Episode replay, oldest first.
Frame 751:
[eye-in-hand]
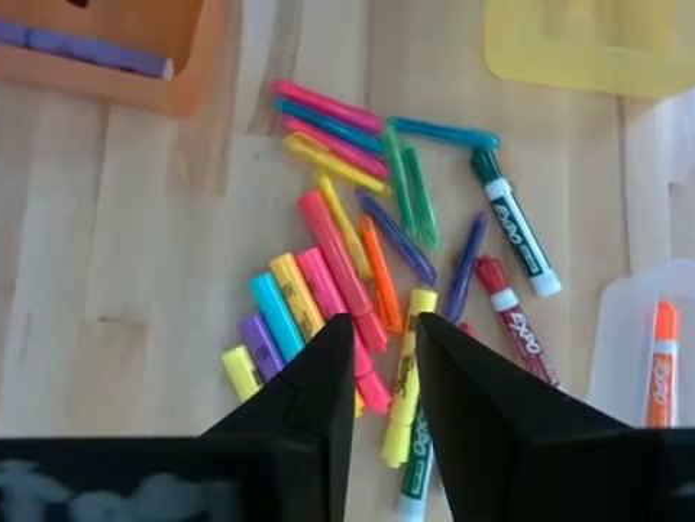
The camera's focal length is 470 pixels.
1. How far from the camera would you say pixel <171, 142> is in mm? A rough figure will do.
~337 millimeters
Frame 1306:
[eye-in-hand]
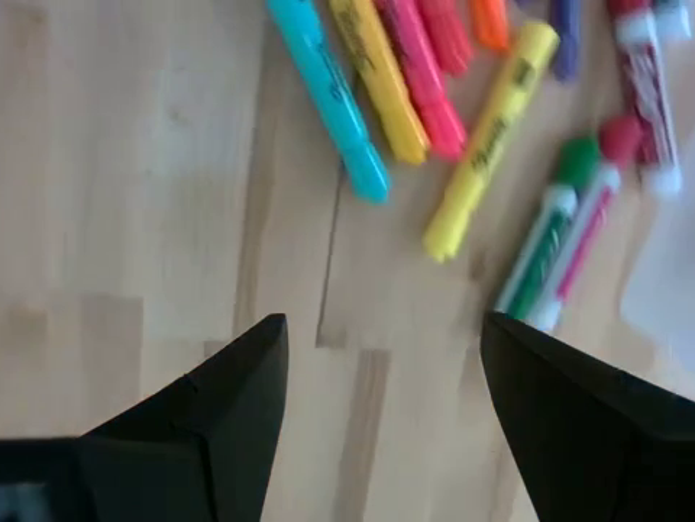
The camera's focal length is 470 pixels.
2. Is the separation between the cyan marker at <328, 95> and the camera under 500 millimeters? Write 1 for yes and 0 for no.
1
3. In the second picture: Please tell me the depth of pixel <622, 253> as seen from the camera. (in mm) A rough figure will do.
~270 millimeters
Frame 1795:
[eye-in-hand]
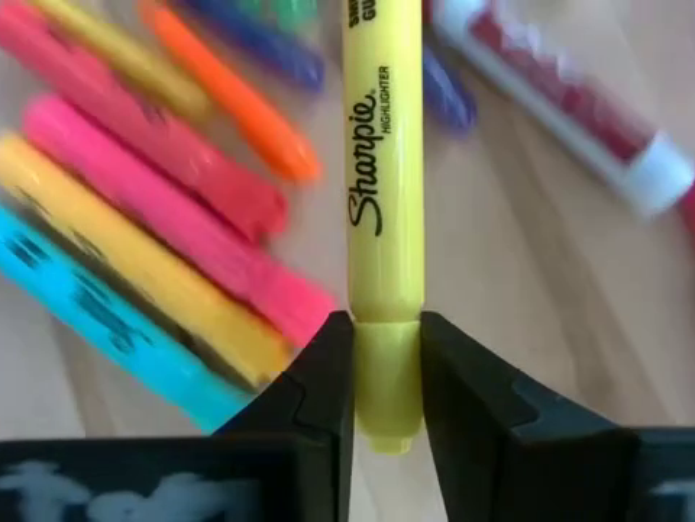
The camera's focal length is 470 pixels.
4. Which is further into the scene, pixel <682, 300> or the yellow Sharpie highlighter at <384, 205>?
Pixel <682, 300>
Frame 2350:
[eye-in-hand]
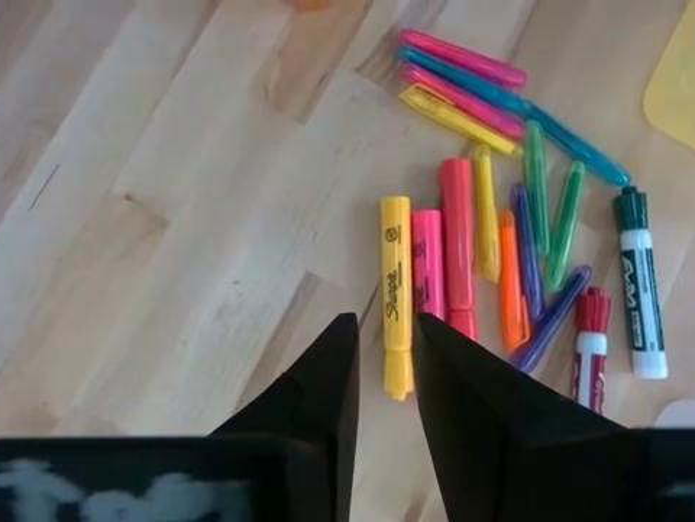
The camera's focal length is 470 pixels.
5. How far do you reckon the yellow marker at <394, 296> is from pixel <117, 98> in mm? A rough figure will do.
~210 millimeters
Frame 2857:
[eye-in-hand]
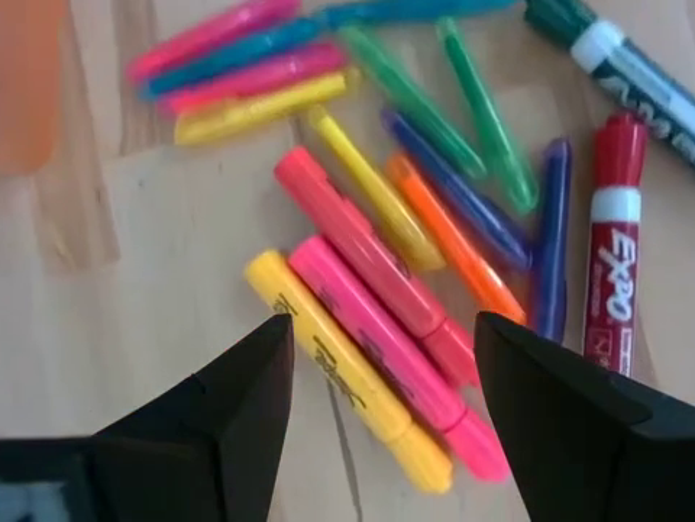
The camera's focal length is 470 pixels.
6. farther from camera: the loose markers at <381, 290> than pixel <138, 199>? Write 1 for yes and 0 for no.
0
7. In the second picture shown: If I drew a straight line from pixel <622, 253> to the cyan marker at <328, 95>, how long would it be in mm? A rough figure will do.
~192 millimeters
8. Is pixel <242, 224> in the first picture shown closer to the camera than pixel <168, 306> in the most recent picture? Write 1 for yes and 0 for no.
0
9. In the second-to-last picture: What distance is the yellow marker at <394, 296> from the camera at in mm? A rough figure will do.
~279 millimeters
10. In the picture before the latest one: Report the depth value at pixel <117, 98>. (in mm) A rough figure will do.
~291 millimeters
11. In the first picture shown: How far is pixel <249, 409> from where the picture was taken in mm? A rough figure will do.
~64 millimeters
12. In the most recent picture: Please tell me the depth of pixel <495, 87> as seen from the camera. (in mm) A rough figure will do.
~194 millimeters
